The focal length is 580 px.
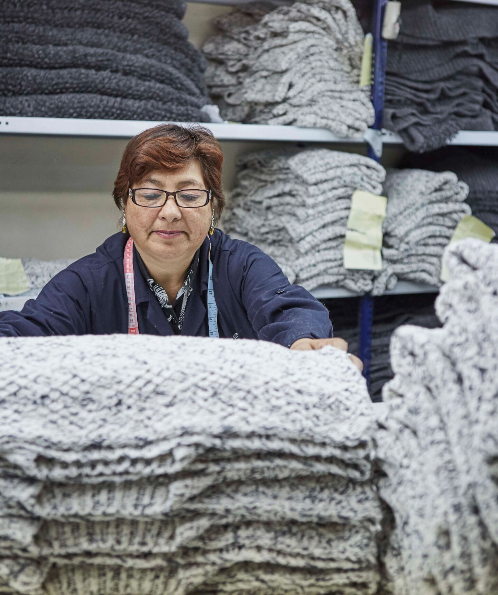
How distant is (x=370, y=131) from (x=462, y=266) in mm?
1262

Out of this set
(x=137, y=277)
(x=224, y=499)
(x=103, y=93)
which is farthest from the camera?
(x=103, y=93)

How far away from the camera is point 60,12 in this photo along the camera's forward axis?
1.27 meters

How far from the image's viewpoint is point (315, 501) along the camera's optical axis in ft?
1.31

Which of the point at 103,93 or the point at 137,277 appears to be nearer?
the point at 137,277

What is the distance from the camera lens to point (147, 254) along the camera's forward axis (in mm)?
1015

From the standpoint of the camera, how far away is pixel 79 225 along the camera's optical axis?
1.74m

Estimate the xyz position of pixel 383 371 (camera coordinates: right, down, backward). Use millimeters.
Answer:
(404, 222, -1729)

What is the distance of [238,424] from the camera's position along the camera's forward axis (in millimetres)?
377

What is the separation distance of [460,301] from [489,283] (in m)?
0.02

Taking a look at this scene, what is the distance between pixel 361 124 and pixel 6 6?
869 mm

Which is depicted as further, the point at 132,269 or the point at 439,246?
the point at 439,246

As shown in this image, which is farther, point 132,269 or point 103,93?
point 103,93

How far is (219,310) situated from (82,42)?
705 millimetres

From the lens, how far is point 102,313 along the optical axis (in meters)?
1.00

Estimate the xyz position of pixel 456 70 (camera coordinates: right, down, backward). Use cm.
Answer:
(57, -62, -157)

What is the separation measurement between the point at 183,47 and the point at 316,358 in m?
1.18

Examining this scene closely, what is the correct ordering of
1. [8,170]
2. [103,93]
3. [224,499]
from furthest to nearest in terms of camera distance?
[8,170], [103,93], [224,499]

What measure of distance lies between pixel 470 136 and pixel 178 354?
4.75 feet

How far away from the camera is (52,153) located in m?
1.66

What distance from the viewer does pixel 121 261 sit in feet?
3.41

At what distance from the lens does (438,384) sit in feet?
1.18

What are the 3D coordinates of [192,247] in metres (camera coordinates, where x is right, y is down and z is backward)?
(-0.10, -0.09, -1.00)
